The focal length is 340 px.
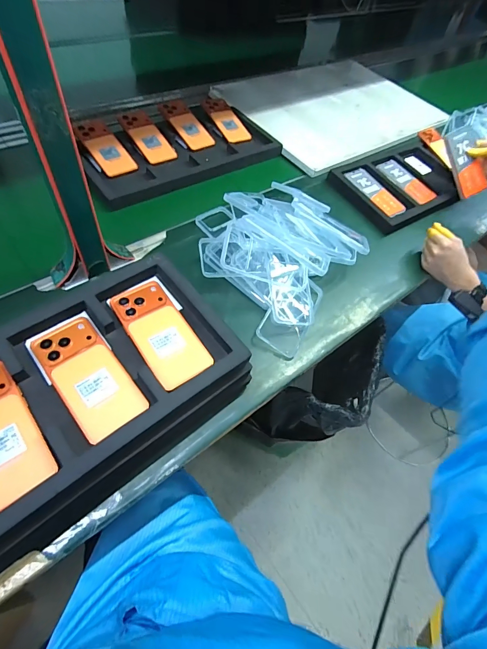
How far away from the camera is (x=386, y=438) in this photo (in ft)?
4.340

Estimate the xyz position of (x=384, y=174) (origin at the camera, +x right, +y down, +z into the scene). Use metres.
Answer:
(0.382, -0.405, 0.914)

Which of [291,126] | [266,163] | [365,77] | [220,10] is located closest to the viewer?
[266,163]

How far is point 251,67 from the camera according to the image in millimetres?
1756

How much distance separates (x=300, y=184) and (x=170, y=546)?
82.9 cm

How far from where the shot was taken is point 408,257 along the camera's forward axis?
0.785 m

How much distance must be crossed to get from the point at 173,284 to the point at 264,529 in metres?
0.943

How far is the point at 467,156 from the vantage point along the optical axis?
2.788 feet

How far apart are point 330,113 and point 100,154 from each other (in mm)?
746

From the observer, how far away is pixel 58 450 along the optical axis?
0.371m

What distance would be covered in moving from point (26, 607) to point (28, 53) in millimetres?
1098

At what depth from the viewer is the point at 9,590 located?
37.2 cm

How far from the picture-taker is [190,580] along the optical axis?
416mm

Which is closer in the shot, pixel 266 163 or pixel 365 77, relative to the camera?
pixel 266 163

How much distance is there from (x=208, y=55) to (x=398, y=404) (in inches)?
69.23

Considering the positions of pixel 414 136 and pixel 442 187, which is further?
pixel 414 136

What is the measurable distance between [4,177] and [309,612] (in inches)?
69.56

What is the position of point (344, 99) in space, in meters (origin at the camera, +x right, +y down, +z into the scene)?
(0.342, -0.758, 1.138)

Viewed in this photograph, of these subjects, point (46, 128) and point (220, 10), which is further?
point (220, 10)

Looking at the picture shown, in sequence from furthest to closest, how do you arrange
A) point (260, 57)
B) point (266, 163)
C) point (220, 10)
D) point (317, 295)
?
1. point (260, 57)
2. point (220, 10)
3. point (266, 163)
4. point (317, 295)

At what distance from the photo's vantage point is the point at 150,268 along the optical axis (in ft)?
1.694

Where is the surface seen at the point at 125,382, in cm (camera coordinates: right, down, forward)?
(-14.9, 7.3, 42.6)

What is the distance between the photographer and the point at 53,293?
23.11 inches
